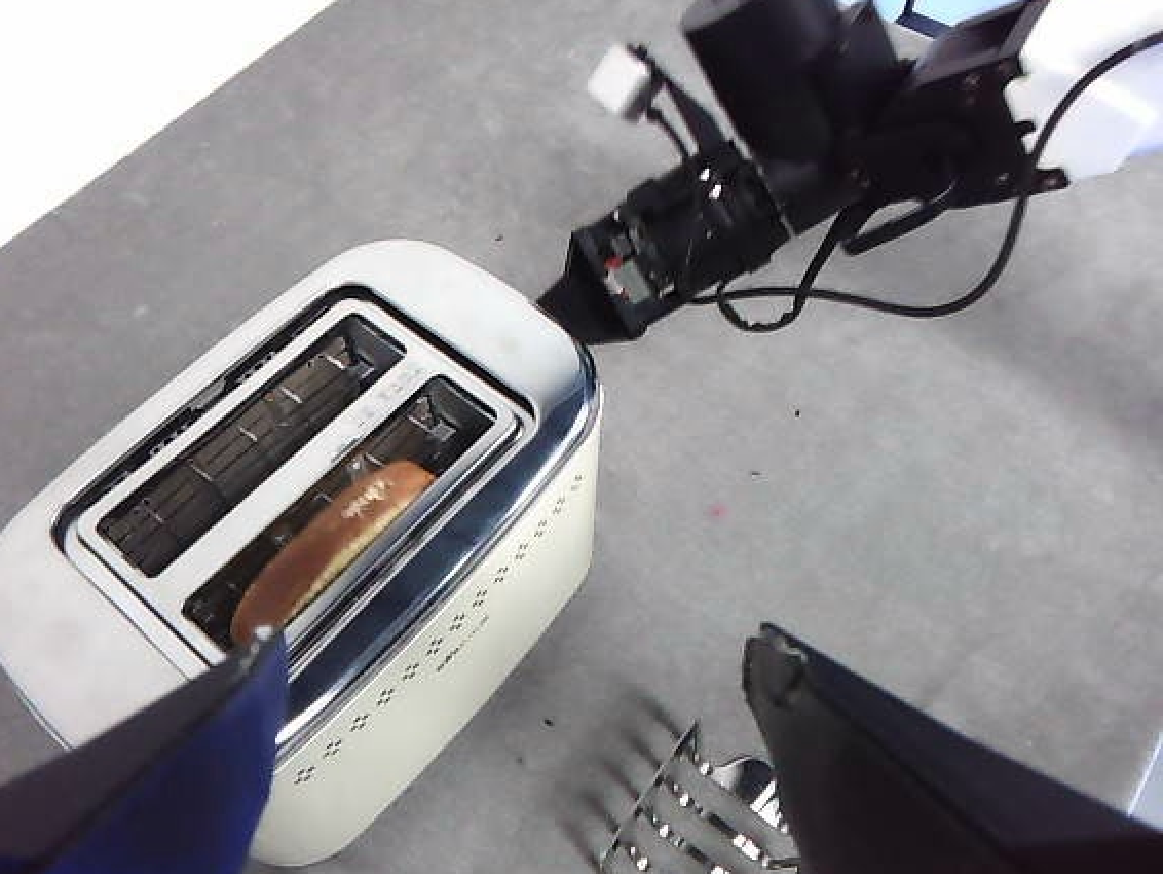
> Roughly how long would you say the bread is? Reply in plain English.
It's about 3.8 inches long.
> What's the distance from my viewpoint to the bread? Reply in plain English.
The camera is 14.4 inches from the bread.
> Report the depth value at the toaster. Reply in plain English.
Somewhere near 16.1 inches.
